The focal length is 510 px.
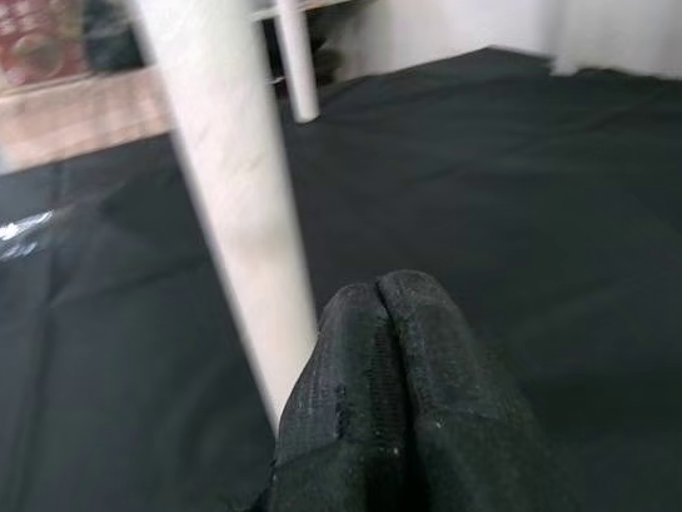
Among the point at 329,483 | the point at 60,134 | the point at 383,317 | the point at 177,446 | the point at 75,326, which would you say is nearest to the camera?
the point at 329,483

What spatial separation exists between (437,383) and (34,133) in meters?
1.297

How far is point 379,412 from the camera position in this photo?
0.205 feet

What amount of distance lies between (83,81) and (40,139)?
0.161 m

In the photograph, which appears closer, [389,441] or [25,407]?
[389,441]

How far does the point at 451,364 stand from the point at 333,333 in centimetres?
1.8

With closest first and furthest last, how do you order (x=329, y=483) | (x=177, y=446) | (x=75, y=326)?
(x=329, y=483), (x=177, y=446), (x=75, y=326)

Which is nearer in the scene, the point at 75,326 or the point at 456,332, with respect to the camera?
the point at 456,332

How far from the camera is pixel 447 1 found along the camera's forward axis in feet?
2.944

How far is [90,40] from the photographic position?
1.112 meters

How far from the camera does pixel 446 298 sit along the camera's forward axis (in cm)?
8.5

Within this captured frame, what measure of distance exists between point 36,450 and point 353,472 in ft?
0.884

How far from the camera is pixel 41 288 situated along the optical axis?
1.292 feet

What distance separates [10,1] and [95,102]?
23.9 centimetres

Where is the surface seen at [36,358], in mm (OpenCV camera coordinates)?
(-192, 65, 323)

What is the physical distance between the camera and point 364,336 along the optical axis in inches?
2.86

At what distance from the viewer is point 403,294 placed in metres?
0.082

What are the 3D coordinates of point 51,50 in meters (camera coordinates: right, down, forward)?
(-0.624, -0.443, 1.095)

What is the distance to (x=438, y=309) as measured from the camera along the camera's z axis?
0.078 m

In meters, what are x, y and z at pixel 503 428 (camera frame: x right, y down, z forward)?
(0.019, 0.021, 0.060)

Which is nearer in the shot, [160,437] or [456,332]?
[456,332]

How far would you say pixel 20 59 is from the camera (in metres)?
1.081

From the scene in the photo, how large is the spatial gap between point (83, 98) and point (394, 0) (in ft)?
2.336
